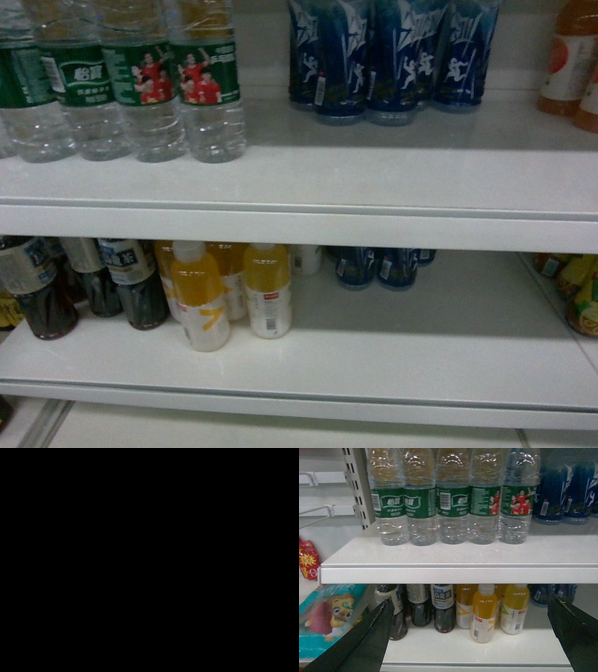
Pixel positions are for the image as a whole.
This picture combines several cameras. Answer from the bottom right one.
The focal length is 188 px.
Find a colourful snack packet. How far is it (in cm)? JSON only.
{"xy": [327, 616], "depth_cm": 49.3}
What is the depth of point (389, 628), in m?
0.093
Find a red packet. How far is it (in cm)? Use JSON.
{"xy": [307, 560], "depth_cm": 69.7}
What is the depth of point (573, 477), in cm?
47.5
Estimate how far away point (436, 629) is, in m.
0.572
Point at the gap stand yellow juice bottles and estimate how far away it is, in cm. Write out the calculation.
Location: (484, 611)
Edges: (472, 612), (496, 614)
Size in pixels = sqrt((496 - 472)^2 + (614 - 612)^2) = 24 px
Physical size ≈ 6.2 cm
Distance from the camera = focal length * physical size / size in pixels = 188 * 6.2 / 24 = 48.6 cm
